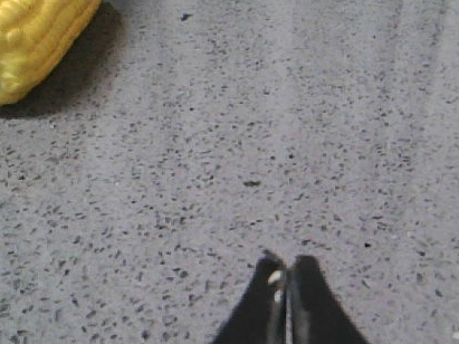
how far r the fingers from the corn
Tell me briefly.
About 0.169 metres from the corn.

